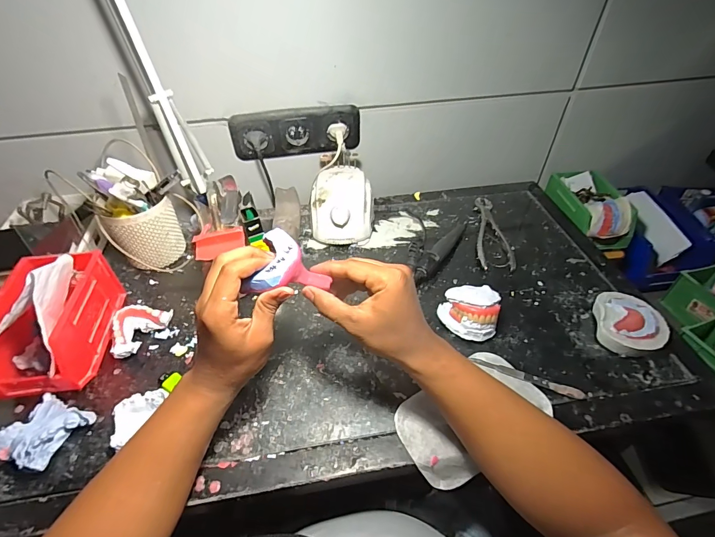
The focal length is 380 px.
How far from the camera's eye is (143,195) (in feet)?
1.694

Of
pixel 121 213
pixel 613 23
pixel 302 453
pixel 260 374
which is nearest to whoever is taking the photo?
pixel 302 453

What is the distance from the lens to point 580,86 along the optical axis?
2.247ft

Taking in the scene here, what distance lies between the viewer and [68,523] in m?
0.310

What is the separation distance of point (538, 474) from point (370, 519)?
0.195m

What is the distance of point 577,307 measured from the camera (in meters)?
0.535

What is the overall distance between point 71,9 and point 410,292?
1.892ft

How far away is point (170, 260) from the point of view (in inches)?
23.48

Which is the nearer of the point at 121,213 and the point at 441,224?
the point at 121,213

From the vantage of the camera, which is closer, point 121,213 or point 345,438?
point 345,438

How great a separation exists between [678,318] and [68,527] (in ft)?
2.965

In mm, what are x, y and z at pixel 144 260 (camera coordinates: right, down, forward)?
(-324, -12, 570)

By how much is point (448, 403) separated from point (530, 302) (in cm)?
25.5

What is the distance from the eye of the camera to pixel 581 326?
51.6cm

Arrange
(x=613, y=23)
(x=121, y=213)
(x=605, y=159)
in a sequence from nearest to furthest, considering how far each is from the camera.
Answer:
1. (x=121, y=213)
2. (x=613, y=23)
3. (x=605, y=159)

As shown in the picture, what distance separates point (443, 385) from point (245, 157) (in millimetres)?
508

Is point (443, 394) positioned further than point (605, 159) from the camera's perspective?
No

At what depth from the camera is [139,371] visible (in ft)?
1.548

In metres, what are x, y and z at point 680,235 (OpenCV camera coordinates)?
(0.617, -0.062, 0.718)

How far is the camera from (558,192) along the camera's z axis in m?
0.746

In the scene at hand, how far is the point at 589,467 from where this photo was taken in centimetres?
33.7

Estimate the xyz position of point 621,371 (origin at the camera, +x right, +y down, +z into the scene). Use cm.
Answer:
(32.7, 12.7, 46.5)

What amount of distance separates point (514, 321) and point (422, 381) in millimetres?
217
